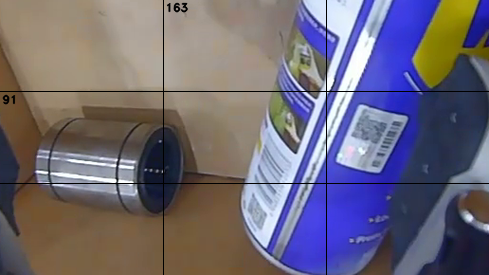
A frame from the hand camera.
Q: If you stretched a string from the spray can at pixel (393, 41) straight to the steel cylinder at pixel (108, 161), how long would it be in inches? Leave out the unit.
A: 6.8
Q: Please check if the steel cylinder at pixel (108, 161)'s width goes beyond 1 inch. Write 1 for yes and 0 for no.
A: 1
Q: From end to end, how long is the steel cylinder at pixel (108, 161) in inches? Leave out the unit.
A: 3.4
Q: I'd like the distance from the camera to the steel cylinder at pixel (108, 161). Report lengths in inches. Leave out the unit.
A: 9.6
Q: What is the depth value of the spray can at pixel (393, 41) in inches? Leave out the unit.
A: 4.8
